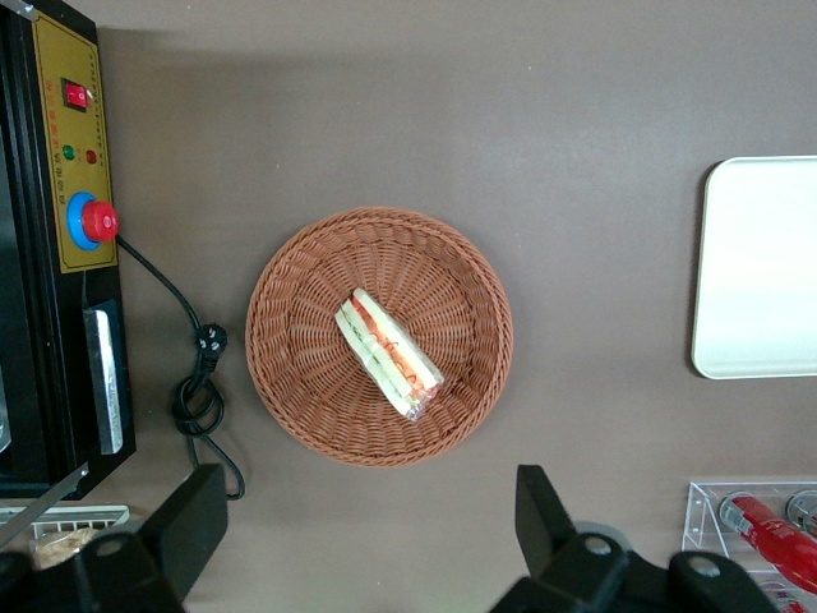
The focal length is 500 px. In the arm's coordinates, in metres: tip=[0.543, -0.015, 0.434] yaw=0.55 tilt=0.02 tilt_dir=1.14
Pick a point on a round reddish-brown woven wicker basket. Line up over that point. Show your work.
Round reddish-brown woven wicker basket: at (301, 337)
Spot straight below the gripper: (393, 303)
Gap right in the image ≈ -0.108 m
Gap up in the image ≈ -0.040 m
Image right, in the arm's axes = (cos(yaw), sin(yaw)) = (cos(0.55), sin(0.55)) = (0.853, 0.523)
Image up, in the arm's axes = (-sin(yaw), cos(yaw)) = (-0.523, 0.853)
Move = gap right × image right + gap up × image up = -0.108 × (0.853, 0.523) + (-0.040) × (-0.523, 0.853) = (-0.071, -0.091) m
Target = tip + move = (0.543, -0.015) + (-0.071, -0.091) = (0.472, -0.106) m
Distance to move = √((-0.071)² + (-0.091)²) = 0.115 m
Already lined up (within 0.02 m)? 0.115 ≥ 0.02, so no
